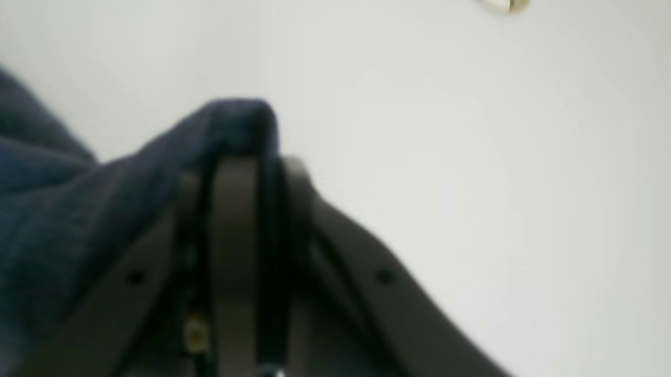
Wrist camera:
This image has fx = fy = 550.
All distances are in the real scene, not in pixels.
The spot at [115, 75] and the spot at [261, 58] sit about 4.0 inches from each other.
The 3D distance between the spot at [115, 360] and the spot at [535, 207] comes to 16.4 inches.
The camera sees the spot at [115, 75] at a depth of 13.4 inches.
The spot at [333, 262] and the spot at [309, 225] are 0.4 inches apart.
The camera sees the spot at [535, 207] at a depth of 17.4 inches.
